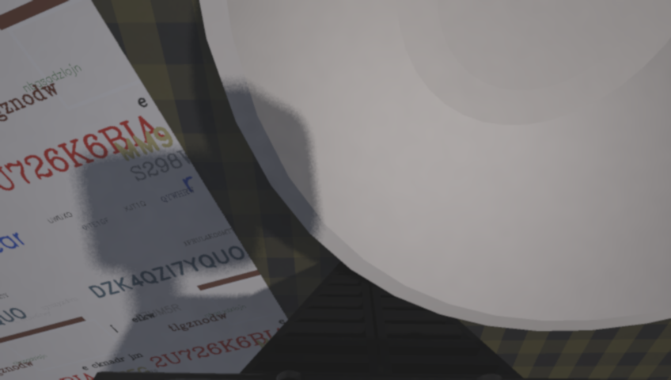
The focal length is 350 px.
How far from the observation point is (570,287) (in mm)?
72

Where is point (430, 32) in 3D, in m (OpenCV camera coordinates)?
(0.020, -0.034, 0.076)

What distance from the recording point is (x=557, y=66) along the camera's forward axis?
0.263 ft

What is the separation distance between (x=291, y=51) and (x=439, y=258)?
4.8cm

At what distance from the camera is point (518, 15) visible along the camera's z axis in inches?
2.94

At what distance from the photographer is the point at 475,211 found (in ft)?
0.264

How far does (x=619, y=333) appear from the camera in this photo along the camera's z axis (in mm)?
136

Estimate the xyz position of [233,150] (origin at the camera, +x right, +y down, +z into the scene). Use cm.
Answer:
(-2.7, -1.0, 9.5)

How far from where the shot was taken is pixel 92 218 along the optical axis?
10.6 centimetres

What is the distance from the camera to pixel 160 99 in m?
0.087

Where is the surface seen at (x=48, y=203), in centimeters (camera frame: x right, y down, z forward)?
(-8.3, 0.4, 10.3)

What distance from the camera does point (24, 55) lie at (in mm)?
82

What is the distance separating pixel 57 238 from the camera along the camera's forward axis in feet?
0.360
